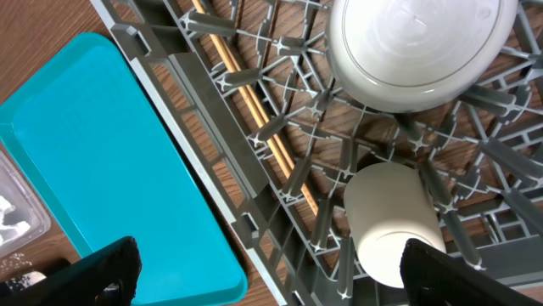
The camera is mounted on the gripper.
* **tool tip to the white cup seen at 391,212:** 125mm
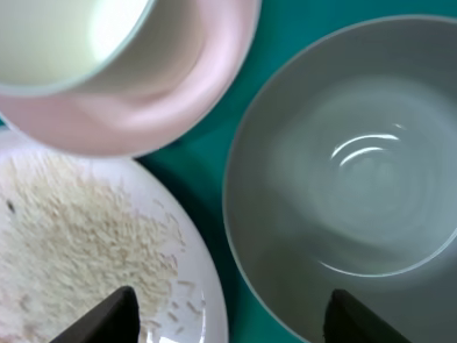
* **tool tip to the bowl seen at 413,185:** 111mm
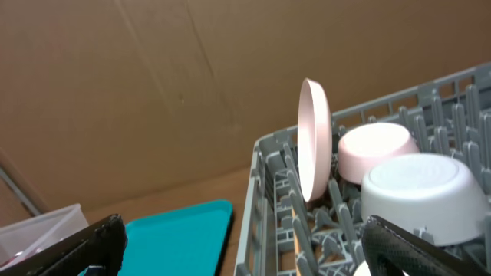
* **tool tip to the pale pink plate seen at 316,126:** 225mm
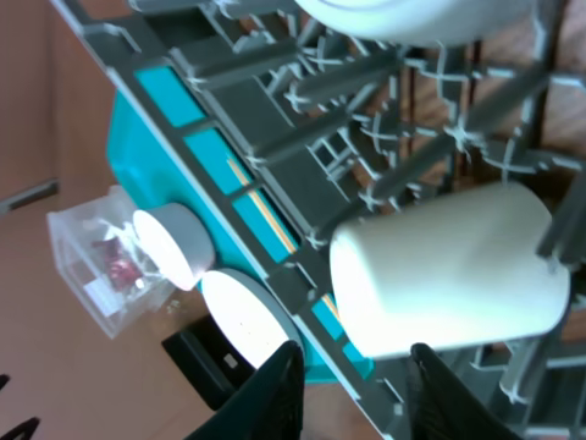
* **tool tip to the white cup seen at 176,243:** 419mm
